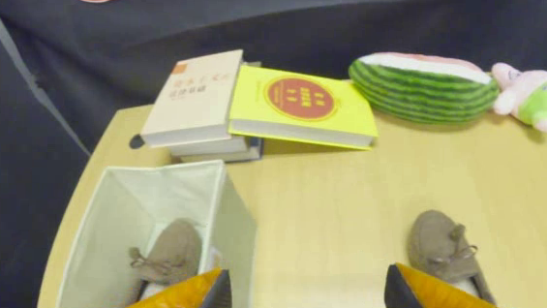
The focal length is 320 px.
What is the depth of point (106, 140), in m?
0.699
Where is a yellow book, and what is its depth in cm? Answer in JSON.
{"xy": [292, 107], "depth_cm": 55.3}
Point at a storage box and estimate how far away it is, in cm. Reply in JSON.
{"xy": [142, 199], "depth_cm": 43.5}
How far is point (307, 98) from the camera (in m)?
0.581
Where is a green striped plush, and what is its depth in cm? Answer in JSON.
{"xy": [422, 97], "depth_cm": 53.4}
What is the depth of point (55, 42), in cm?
62.8
